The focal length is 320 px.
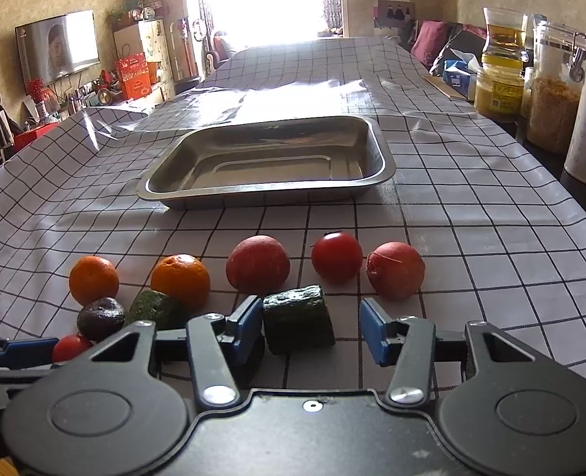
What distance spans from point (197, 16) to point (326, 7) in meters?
1.81

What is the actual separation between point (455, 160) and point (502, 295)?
0.21 meters

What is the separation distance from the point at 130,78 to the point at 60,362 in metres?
3.76

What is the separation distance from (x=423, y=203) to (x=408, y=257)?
0.11 meters

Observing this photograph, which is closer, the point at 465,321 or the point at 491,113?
the point at 465,321

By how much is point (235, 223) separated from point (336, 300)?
0.12m

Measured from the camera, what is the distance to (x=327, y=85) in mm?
636

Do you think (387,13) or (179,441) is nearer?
(179,441)

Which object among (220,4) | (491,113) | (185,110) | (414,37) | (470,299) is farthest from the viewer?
(220,4)

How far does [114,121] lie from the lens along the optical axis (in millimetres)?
568

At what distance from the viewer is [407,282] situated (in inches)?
6.98

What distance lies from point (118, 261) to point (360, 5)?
13.784 ft

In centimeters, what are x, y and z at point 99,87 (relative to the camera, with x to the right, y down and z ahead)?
(-231.0, -172.4, 294.8)

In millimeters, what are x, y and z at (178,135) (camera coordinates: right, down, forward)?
(-191, -167, 487)

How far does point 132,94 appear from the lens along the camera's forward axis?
3.03m

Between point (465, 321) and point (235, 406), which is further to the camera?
point (465, 321)

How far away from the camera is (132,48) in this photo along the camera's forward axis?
10.429ft

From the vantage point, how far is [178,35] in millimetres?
3550

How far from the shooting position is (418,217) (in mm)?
257

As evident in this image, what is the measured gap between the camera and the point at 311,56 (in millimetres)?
796

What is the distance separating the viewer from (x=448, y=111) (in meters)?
0.46

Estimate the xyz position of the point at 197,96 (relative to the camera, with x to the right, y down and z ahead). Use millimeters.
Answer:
(-242, -347, 716)

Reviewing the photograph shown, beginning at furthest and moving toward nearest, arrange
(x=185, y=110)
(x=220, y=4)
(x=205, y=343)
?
(x=220, y=4)
(x=185, y=110)
(x=205, y=343)
